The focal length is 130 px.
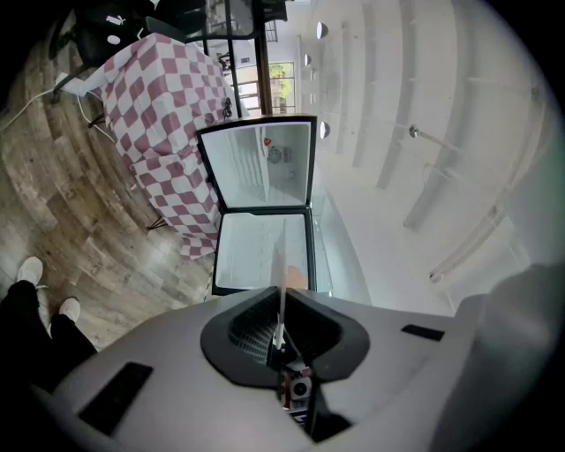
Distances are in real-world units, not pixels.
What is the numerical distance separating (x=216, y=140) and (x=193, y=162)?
6.40 inches

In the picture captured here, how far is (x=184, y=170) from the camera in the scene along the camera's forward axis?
436 mm

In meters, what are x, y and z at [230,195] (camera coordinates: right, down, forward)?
(-0.297, -0.163, 0.722)

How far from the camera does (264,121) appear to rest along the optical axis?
0.407m

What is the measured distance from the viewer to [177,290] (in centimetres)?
108.2

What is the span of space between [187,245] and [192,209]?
0.373 metres

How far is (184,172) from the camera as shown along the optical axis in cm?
44.0

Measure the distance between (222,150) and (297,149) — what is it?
1.280 ft

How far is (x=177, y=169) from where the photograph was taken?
0.425m

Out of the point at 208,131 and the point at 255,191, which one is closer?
the point at 208,131

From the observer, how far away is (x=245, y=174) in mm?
776

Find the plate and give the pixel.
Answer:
[281,283]

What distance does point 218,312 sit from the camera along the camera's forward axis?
64 millimetres

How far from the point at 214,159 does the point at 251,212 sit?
1.016 feet

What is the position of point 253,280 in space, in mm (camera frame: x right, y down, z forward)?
(-120, 232, 518)

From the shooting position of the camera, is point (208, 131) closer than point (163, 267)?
Yes

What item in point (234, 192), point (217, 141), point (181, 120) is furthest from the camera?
point (234, 192)

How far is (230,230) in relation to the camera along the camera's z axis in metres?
0.616
